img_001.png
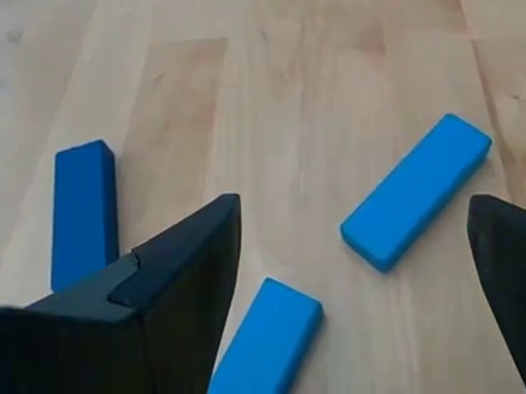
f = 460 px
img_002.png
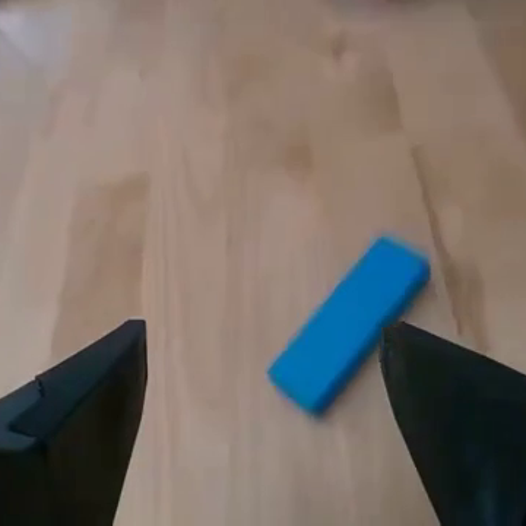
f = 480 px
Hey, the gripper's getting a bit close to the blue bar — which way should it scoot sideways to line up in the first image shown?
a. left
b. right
b. right

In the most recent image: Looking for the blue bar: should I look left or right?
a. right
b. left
a. right

